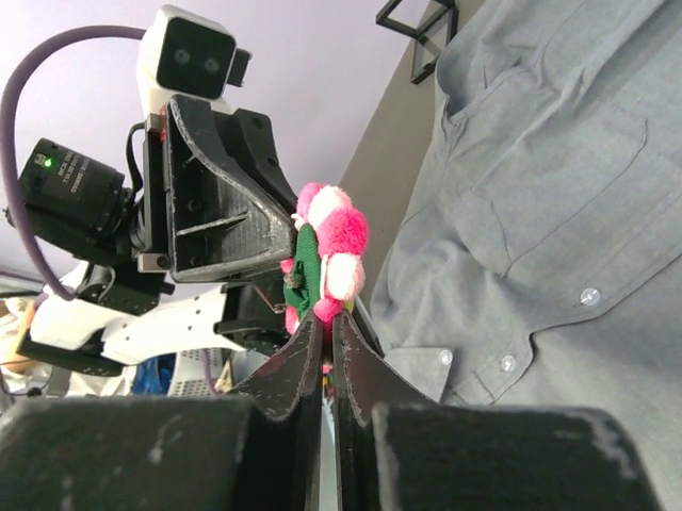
The z-distance from the camera to the spot at (278, 181) is 8.4 in.
The z-distance from the camera to the spot at (155, 201) is 9.0 in.
The z-distance from the camera to the spot at (677, 364) is 8.1 in.
The z-distance from the camera to the spot at (133, 277) is 12.5 in.
The z-distance from the camera to the spot at (109, 346) is 19.6 in.
The z-distance from the camera to the spot at (326, 126) is 26.6 in.
